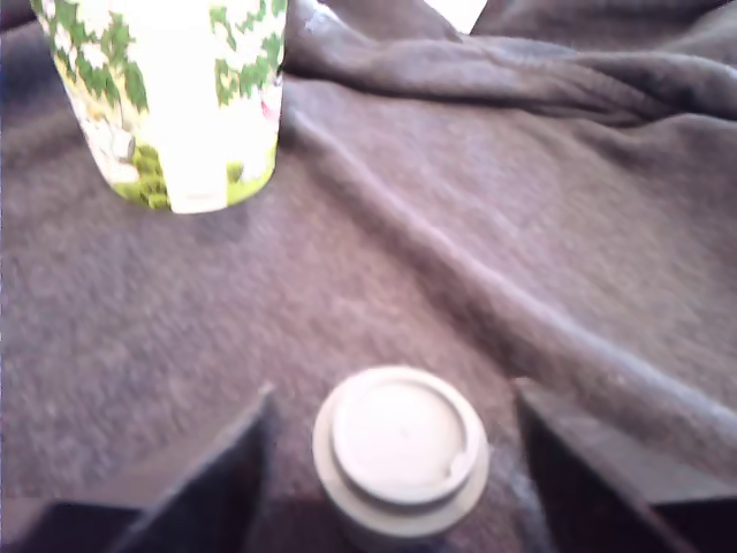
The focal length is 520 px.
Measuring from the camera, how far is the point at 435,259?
0.186m

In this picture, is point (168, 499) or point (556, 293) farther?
point (556, 293)

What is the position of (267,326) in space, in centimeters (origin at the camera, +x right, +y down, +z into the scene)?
(-3.2, 1.6, 16.0)

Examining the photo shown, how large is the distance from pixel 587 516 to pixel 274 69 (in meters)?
0.159

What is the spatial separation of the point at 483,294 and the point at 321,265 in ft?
0.184

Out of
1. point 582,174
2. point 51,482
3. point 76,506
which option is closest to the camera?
point 76,506

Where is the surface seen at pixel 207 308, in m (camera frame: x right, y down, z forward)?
(-0.051, 0.010, 0.162)

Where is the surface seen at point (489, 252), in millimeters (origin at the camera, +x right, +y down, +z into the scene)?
(44, -8, 196)

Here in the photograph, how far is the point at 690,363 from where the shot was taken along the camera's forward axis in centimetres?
17.0

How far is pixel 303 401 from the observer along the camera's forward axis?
14.4 centimetres

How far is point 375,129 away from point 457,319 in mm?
121

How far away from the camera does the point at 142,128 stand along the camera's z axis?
16.4 cm

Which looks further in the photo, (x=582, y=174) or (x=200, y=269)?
(x=582, y=174)

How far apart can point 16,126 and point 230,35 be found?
0.392ft

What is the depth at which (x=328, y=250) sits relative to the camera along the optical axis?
18.8 cm

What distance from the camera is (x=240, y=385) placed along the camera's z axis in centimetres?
14.5

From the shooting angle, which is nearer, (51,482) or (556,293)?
(51,482)

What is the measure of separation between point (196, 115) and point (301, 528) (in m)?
0.123

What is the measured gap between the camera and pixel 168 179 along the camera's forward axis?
179 millimetres

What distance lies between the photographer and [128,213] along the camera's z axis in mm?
188

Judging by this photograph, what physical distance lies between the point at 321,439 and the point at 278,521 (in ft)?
0.091

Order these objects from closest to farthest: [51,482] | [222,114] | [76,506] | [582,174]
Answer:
[76,506]
[51,482]
[222,114]
[582,174]

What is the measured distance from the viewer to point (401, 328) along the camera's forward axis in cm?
16.6
